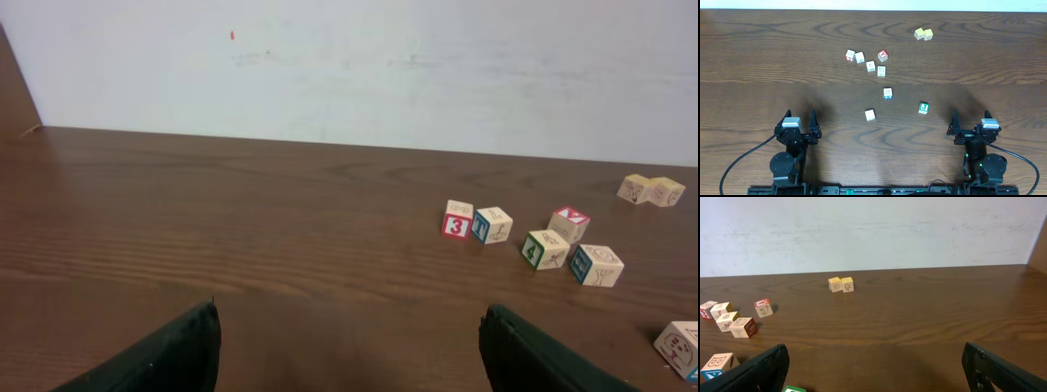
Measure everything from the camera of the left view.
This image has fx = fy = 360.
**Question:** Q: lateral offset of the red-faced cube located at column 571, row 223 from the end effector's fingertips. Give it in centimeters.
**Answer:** right: 25

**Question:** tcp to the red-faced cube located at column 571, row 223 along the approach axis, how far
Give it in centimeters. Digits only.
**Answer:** 27

